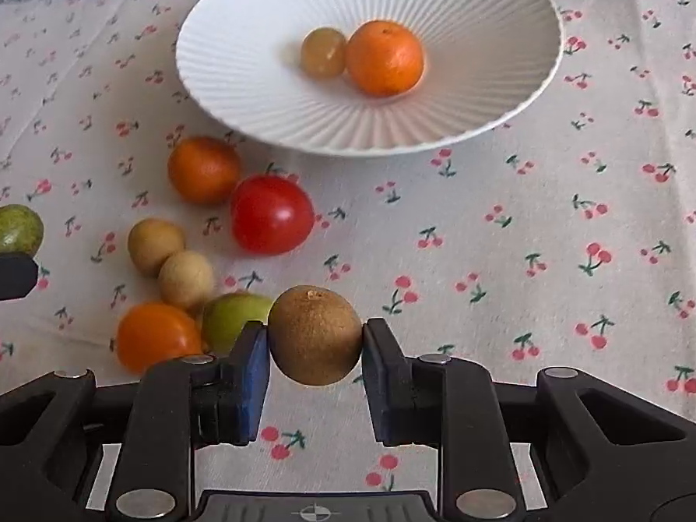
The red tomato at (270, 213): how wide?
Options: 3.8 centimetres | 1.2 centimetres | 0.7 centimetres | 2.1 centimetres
3.8 centimetres
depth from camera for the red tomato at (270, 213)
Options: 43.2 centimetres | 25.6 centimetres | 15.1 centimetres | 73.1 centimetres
25.6 centimetres
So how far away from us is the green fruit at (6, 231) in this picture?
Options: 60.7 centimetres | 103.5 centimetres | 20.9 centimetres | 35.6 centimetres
20.9 centimetres
